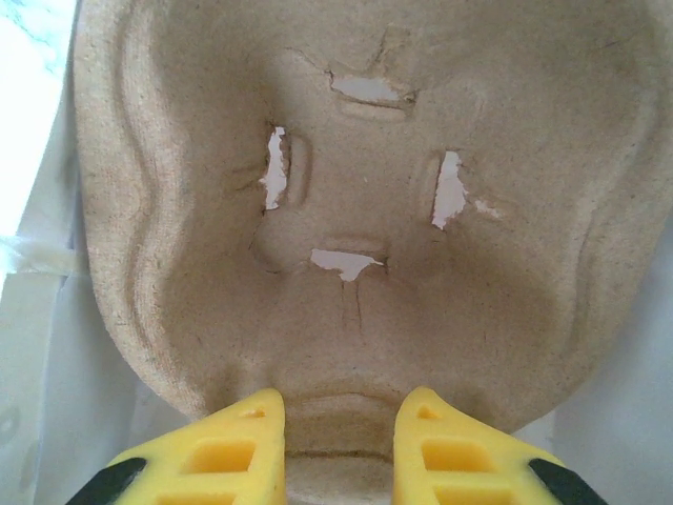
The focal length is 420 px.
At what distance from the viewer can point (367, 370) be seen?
0.091 m

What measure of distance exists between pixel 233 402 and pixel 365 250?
0.053 meters

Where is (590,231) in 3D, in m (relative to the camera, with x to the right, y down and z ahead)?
(0.049, -0.005, 0.080)

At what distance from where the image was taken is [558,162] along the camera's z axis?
8.4 centimetres

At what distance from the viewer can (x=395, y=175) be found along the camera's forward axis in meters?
0.110

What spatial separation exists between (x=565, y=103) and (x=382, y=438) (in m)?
0.076

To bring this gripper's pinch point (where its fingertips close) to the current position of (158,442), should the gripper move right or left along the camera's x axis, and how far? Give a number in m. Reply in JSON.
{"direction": "left", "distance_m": 0.030}

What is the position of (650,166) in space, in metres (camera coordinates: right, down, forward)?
(0.056, -0.016, 0.074)

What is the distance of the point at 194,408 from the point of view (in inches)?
3.39

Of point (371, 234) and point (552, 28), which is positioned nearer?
point (552, 28)

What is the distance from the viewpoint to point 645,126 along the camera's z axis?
7.2 cm

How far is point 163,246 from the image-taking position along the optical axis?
76 millimetres

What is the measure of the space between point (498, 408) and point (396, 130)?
0.069 meters

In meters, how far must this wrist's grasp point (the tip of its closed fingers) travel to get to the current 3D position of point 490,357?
0.037

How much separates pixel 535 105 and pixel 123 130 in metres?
0.079

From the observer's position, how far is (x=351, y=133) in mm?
104

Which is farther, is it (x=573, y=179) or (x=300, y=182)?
(x=300, y=182)

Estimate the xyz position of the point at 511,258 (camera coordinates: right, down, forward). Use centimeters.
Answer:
(4.0, 0.1, 9.4)

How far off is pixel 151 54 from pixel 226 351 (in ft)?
0.196

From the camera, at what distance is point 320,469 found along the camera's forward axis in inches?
3.35

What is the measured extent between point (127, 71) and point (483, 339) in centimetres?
9.0

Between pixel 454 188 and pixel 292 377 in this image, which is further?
pixel 454 188

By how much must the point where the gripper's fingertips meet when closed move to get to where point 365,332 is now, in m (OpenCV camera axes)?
(0.006, -0.017, 0.006)

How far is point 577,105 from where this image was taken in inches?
3.15

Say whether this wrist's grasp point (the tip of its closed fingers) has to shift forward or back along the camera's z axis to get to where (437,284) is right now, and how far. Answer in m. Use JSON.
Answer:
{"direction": "forward", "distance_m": 0.018}
